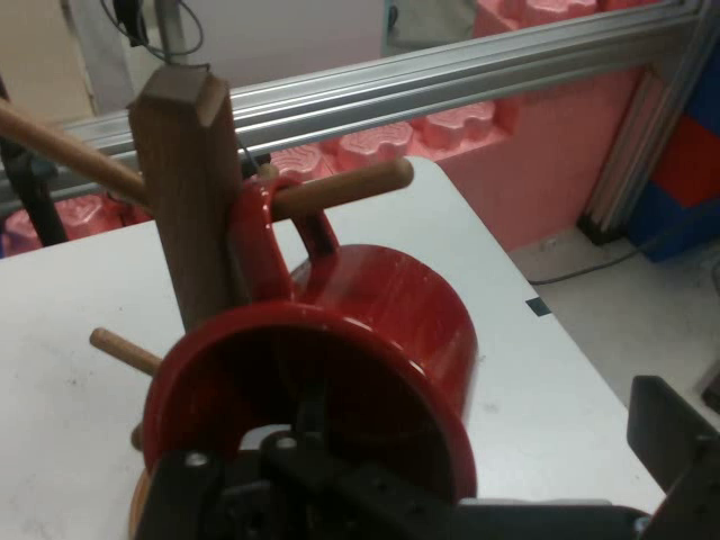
I need the actual distance from the post at pixel 191,191 to the peg at pixel 343,189, not the on-screen one. In millimetres, please. Reply in plain English.
My estimate is 43 mm.
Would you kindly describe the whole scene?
A red mug hangs on a wooden stand with several pegs, which is on a white table. Dark gripper parts are visible along the bottom of the view. Behind the table there are metal rails and pink material with a patterned surface.
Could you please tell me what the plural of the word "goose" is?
Geese
In this picture, how far from the camera is the peg at pixel 343,189? In millimetres, please. Reply in plain English.
It's about 196 mm away.
which one is more distant the surface at 442,163 or the surface at 500,218
Reply in plain English.
It's the surface at 500,218.
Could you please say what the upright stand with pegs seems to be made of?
The stand seems to be made of wood.
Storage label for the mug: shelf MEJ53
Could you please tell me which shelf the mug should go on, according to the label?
The mug should go on shelf MEJ53.
What is the depth value of the post at pixel 191,191? In millimetres, please. Reply in plain English.
Roughly 195 mm from the viewpoint.
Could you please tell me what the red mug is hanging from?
The red mug is hanging by its handle from a wooden peg on the stand.
